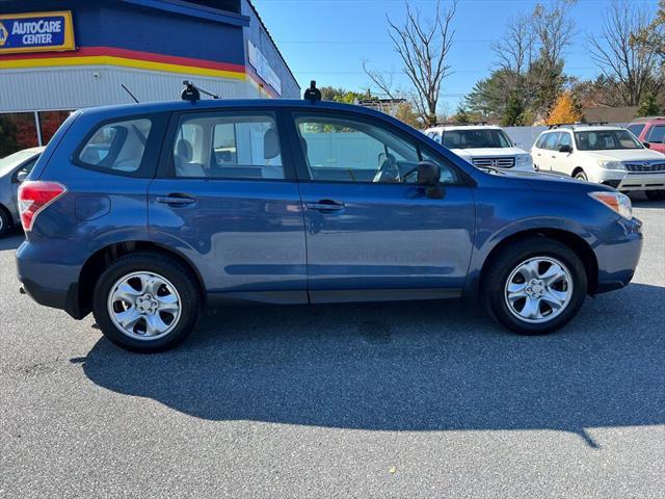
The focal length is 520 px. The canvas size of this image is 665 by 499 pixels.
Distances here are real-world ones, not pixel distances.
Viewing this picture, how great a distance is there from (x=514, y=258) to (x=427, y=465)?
1887 mm

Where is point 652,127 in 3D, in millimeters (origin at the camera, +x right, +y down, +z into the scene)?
(8758, -3347, 14352)

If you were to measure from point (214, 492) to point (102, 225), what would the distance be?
6.85 ft

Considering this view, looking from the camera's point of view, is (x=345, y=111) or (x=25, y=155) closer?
(x=345, y=111)

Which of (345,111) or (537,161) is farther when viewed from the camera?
(537,161)

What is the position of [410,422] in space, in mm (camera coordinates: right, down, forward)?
(442, 974, 2947)

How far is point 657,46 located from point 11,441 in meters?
49.9

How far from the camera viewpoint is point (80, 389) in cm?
342

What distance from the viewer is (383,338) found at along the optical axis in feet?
13.4

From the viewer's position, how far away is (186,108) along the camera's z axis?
152 inches

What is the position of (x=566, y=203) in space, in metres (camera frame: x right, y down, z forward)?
(1.77, -0.35, 3.96)

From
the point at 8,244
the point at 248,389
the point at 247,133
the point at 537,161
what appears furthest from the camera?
the point at 537,161

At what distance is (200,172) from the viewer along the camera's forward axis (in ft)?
12.5

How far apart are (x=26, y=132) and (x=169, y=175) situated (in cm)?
1403

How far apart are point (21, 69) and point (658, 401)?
16.6 m

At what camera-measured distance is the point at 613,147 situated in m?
11.9

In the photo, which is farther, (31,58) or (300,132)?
(31,58)

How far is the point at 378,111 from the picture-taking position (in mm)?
3998

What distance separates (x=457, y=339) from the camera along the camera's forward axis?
4035 millimetres

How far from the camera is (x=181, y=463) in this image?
2.64 metres

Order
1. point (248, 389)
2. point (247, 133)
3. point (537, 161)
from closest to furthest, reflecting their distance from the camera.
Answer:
point (248, 389), point (247, 133), point (537, 161)

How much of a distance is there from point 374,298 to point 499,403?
1215 mm

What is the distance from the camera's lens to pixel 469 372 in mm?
3496
